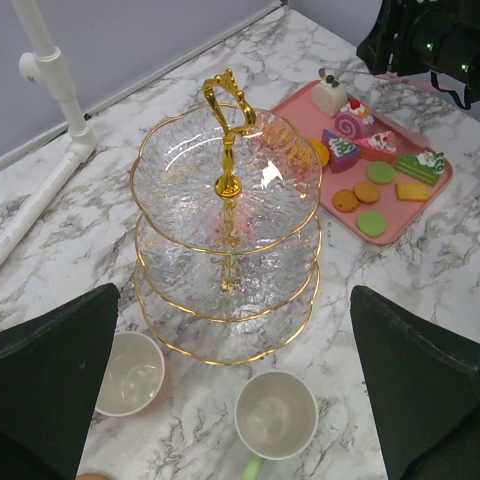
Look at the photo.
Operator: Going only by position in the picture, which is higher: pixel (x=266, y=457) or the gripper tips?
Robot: The gripper tips are higher in the picture.
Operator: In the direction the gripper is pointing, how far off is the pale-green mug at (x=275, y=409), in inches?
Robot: Close to 2.6 in.
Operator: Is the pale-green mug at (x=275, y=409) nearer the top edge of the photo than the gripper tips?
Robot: No.
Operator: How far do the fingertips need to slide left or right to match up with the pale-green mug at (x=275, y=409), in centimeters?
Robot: About 3.5 cm to the right, I think.
